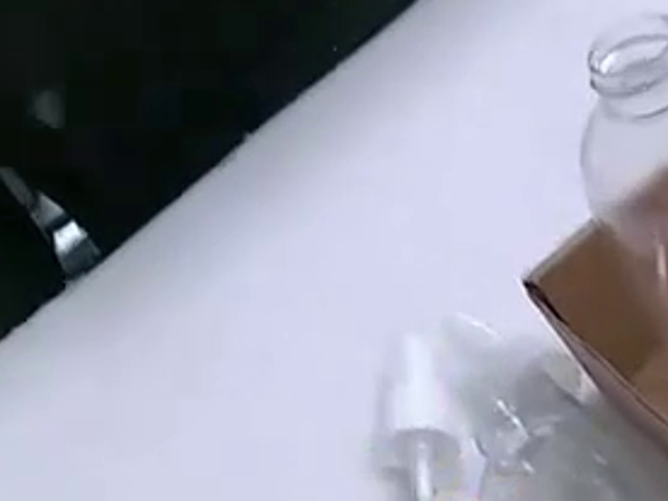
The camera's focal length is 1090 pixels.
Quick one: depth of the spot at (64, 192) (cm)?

75.2 centimeters

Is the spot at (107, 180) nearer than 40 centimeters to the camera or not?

no

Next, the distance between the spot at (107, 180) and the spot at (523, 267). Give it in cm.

43.6 centimeters

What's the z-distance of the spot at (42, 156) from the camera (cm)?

72.0 centimeters

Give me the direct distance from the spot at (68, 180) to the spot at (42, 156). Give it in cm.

3.1 centimeters

